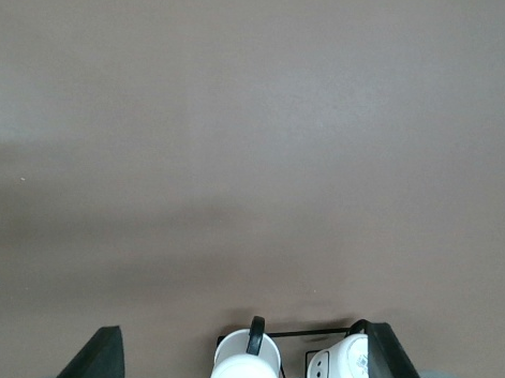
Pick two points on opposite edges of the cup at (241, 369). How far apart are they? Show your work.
Real span ~ 7.9 cm
Opposite edges: (213, 367), (277, 372)
Span in pixels = sqrt((277 - 213)**2 + (372 - 367)**2) = 64 px
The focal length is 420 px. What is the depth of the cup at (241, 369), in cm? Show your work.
Depth = focal length * real span / span in pixels = 420 * 7.9 / 64 = 51.8 cm
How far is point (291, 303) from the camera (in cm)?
65.8
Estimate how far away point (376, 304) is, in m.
0.661
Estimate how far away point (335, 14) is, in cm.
62.1
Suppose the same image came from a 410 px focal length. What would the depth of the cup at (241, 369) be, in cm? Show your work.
Depth = focal length * real span / span in pixels = 410 * 7.9 / 64 = 50.6 cm
